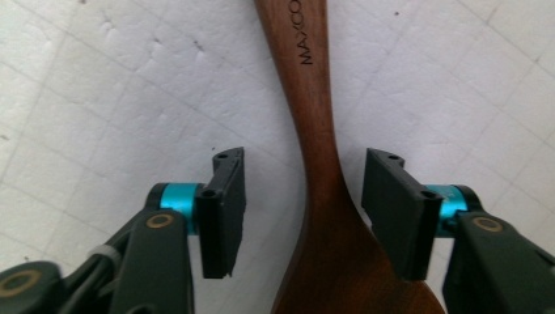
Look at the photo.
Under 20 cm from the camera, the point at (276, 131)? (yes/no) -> yes
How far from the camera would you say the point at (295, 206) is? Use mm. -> 108 mm
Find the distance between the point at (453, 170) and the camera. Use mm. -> 109 mm
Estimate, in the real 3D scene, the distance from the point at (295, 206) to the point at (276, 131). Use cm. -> 2.9 cm
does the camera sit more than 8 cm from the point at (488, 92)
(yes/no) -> yes
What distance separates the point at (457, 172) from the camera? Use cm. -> 10.9 cm
